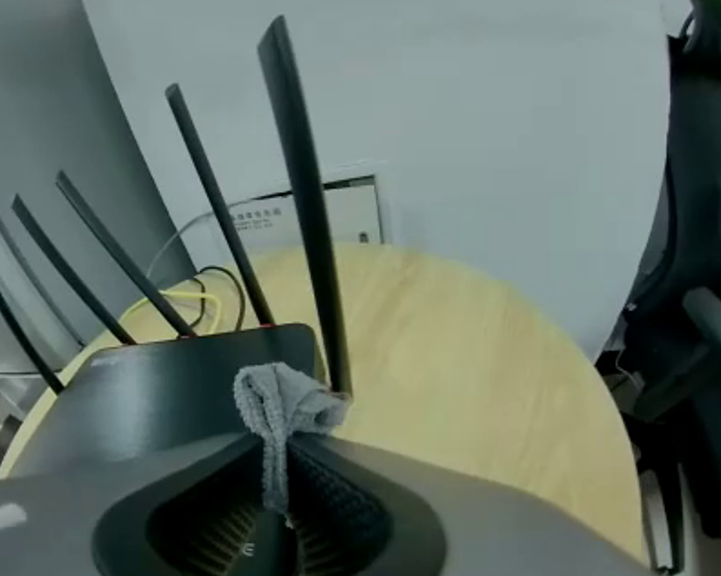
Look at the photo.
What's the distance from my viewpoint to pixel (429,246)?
Around 443 mm.
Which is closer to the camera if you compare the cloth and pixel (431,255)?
The cloth.
